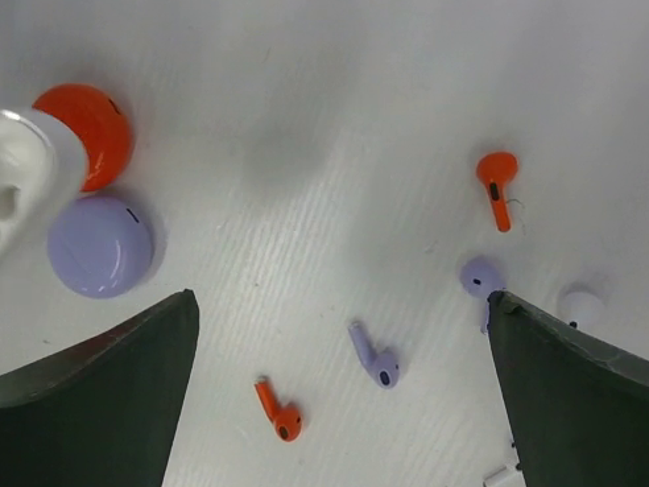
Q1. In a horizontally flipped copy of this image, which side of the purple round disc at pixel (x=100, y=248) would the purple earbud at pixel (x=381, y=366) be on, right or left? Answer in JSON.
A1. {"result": "left"}

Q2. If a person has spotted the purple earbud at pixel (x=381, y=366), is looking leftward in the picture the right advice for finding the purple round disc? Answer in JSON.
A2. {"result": "yes"}

